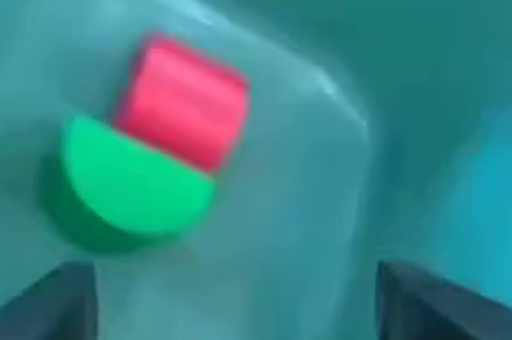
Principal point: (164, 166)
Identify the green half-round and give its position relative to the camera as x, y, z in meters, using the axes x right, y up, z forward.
-0.012, -0.005, 0.175
